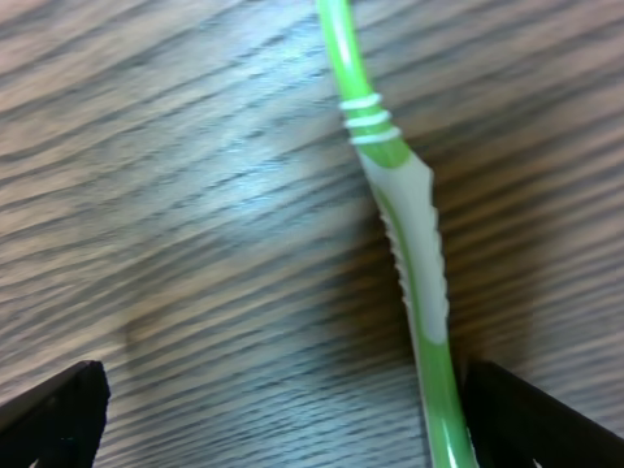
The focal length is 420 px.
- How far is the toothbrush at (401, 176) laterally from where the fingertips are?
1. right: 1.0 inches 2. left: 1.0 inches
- 1
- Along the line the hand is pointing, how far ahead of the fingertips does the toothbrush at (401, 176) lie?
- 0.5 inches
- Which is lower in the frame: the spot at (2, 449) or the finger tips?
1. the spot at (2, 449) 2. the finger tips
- 1
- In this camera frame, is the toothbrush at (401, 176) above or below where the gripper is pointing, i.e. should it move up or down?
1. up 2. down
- 1
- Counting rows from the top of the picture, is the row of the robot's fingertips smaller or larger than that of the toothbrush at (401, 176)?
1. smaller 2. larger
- 2
